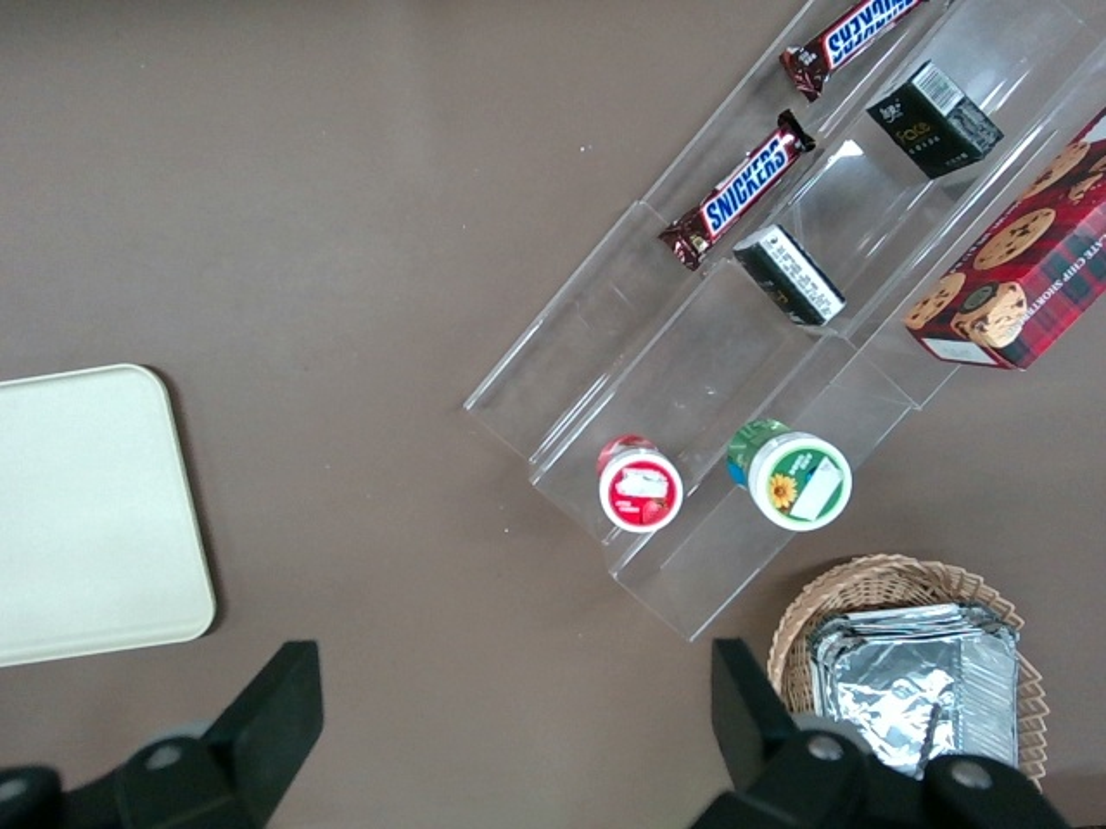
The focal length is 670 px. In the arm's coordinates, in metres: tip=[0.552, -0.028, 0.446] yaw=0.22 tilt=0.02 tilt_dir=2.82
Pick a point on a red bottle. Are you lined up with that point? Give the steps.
Red bottle: at (638, 486)
Going straight down, the gripper lands at: (560, 413)
Error right in the picture ≈ 0.055 m
Error up in the picture ≈ -0.030 m
Picture right, in the arm's axes = (cos(yaw), sin(yaw)) = (cos(0.22), sin(0.22)) = (0.976, 0.218)
Picture up, in the arm's axes = (-sin(yaw), cos(yaw)) = (-0.218, 0.976)
Move = error right · picture right + error up · picture up = 0.055 · (0.976, 0.218) + (-0.030) · (-0.218, 0.976) = (0.060, -0.017) m
Goal = tip + move = (0.552, -0.028) + (0.060, -0.017) = (0.612, -0.045) m
Length of the move = √(0.060² + (-0.017)²) = 0.062 m
Lined up (within 0.02 m)? 0.062 ≥ 0.02, so no
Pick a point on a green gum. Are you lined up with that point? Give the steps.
Green gum: at (792, 468)
Going straight down, the gripper lands at: (560, 413)
Error right in the picture ≈ 0.136 m
Error up in the picture ≈ -0.007 m
Picture right, in the arm's axes = (cos(yaw), sin(yaw)) = (cos(0.22), sin(0.22)) = (0.976, 0.218)
Picture up, in the arm's axes = (-sin(yaw), cos(yaw)) = (-0.218, 0.976)
Move = error right · picture right + error up · picture up = 0.136 · (0.976, 0.218) + (-0.007) · (-0.218, 0.976) = (0.134, 0.023) m
Goal = tip + move = (0.552, -0.028) + (0.134, 0.023) = (0.686, -0.005) m
Length of the move = √(0.134² + 0.023²) = 0.136 m
Lined up (within 0.02 m)? 0.136 ≥ 0.02, so no
